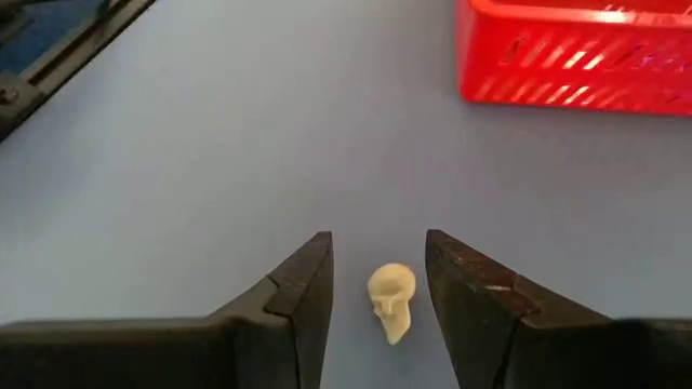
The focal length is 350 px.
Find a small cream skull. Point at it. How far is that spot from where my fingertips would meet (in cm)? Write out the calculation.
Where the fingertips would meet: pixel (381, 254), depth: about 10.9 cm
Small cream skull: pixel (393, 279), depth: about 11.6 cm
Ahead = object depth - fingertip depth = 11.6 - 10.9 = 0.7 cm
Right of the fingertips: about 0.4 cm
Down from the fingertips: about 0.9 cm
Distance = sqrt(ahead^2 + right^2 + down^2) = sqrt(0.7^2 + 0.4^2 + 0.9^2) = 1.2 cm
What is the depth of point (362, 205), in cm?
13.7
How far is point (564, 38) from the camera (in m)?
0.102
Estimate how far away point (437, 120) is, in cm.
15.1
